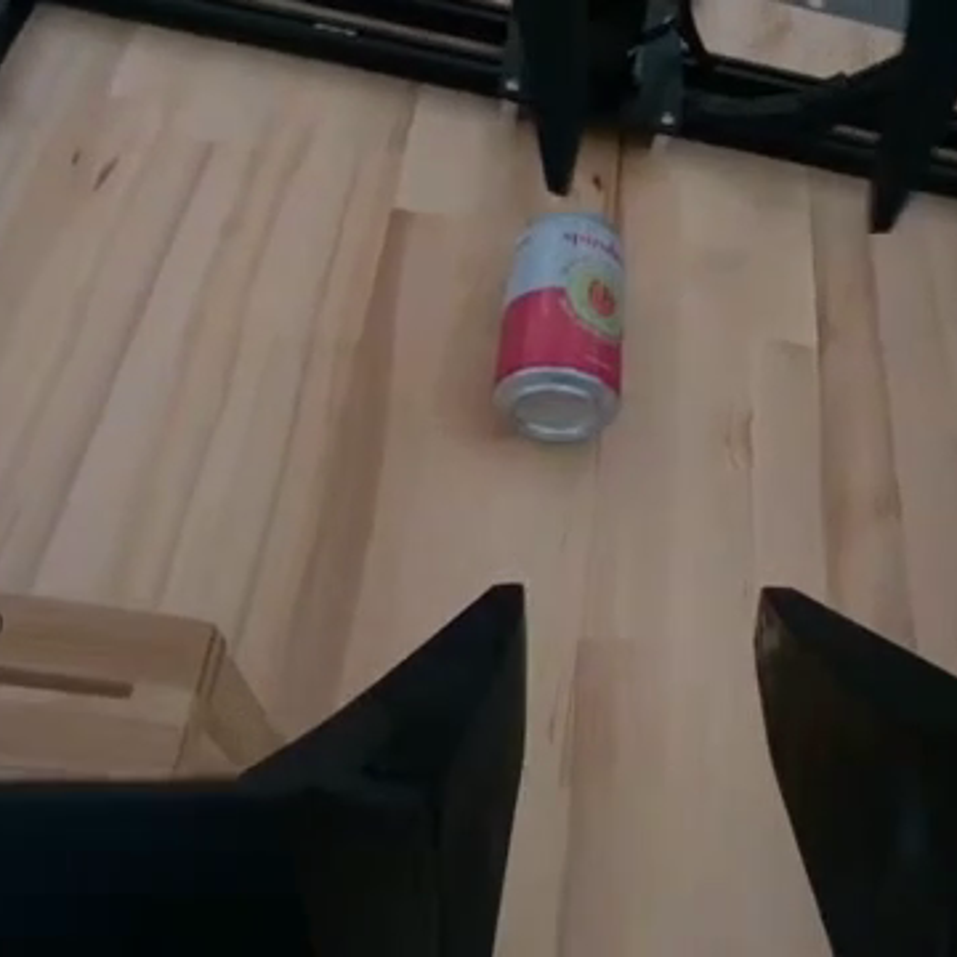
the can seen at <562, 317> real width: 6.3 cm
the can seen at <562, 317> len: 12.6 cm
the can seen at <562, 317> distance to camera: 44.2 cm
